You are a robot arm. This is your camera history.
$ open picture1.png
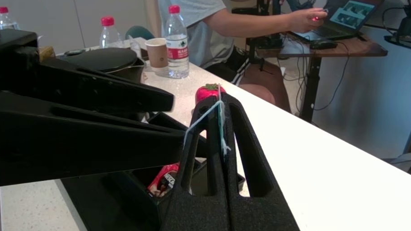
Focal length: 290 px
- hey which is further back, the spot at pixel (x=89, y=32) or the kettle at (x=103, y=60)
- The spot at pixel (x=89, y=32).
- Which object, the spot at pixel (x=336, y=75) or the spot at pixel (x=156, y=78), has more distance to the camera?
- The spot at pixel (x=336, y=75).
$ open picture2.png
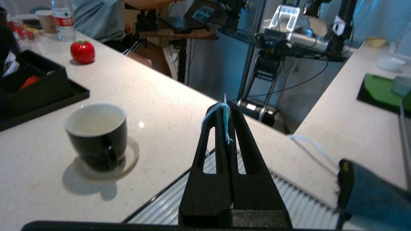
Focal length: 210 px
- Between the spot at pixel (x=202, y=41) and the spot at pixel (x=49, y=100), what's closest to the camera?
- The spot at pixel (x=49, y=100).
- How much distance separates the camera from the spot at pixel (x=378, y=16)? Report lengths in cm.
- About 150.8 centimetres.
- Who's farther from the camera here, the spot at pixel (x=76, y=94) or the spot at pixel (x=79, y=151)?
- The spot at pixel (x=76, y=94).
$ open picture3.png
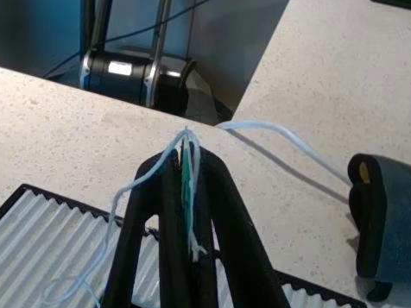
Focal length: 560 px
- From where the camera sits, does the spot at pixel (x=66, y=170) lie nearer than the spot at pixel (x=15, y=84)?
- Yes.
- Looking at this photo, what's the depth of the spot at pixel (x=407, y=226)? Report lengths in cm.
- About 38.5 centimetres.
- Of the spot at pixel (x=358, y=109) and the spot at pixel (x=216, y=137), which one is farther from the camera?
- The spot at pixel (x=358, y=109).
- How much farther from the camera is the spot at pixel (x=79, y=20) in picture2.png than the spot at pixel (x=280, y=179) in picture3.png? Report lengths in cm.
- 82.1 centimetres.
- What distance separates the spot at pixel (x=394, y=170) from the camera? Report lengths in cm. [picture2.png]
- About 45.3 centimetres.
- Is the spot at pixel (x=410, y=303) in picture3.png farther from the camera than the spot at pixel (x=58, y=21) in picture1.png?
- No.
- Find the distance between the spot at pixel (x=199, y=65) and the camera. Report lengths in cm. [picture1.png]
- About 136.7 centimetres.
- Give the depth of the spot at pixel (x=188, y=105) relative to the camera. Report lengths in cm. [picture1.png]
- About 75.4 centimetres.
